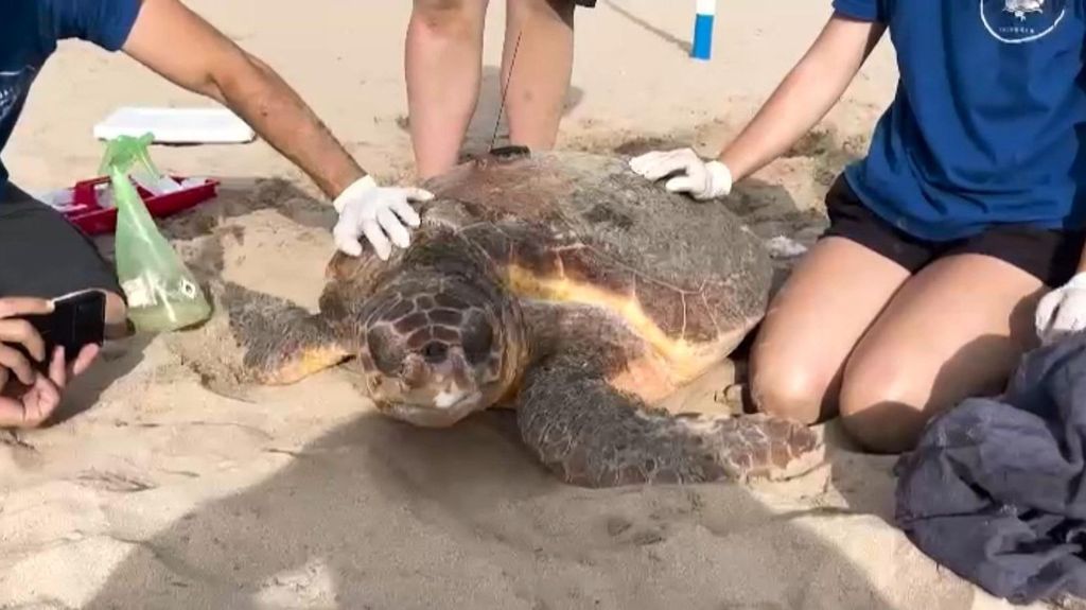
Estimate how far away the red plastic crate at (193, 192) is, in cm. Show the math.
Endpoints: (61, 211), (218, 186)
Actual span ≈ 40.3 cm
Span in pixels = √((218 - 61)² + (211 - 186)²) = 159 px
Focal length ≈ 1180 px
Depth = focal length · actual span / span in pixels = 1180 · 40.3 / 159 = 299.1 cm
